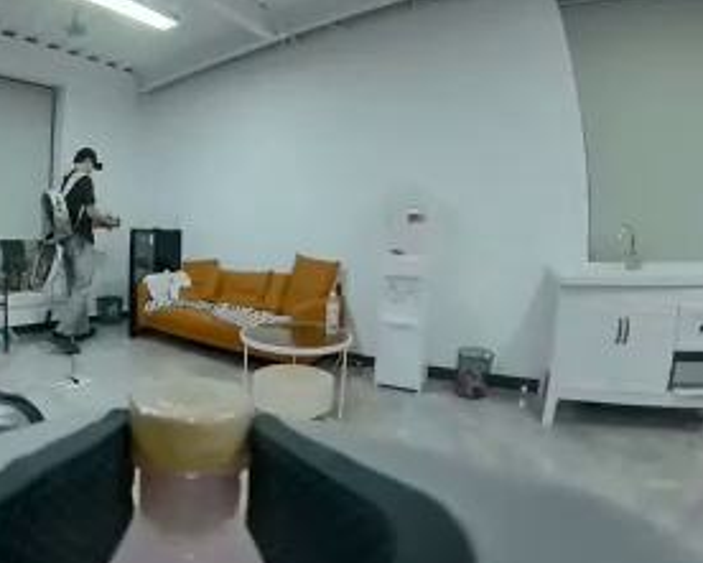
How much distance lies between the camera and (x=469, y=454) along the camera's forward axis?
86.26 inches

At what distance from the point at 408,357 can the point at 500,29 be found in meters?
2.568

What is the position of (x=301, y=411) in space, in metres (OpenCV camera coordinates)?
(-0.251, 0.745, 2.231)

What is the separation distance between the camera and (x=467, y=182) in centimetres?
309.5

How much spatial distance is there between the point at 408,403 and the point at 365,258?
124.9cm

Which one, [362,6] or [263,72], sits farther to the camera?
[263,72]

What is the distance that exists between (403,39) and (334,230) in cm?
175.8

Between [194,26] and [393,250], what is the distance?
2930 millimetres

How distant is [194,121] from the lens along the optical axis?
3978 mm

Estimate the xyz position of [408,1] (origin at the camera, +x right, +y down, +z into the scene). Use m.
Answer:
(0.680, -2.334, 3.019)

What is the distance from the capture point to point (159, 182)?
168.46 inches

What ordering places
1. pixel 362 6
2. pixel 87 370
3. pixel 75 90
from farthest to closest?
pixel 75 90, pixel 362 6, pixel 87 370

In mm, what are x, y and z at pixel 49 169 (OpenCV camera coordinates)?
(-3334, -1260, 3304)

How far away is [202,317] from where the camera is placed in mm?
3295

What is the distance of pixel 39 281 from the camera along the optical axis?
11.203ft

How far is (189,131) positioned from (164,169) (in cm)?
62.2

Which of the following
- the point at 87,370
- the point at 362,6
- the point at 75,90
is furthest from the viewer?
the point at 75,90

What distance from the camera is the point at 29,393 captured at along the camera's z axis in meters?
1.943

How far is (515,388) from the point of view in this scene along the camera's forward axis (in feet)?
10.182

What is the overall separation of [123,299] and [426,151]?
146.40 inches

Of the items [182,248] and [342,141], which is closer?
[342,141]

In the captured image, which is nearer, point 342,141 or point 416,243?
point 416,243

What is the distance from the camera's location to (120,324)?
4.037 metres
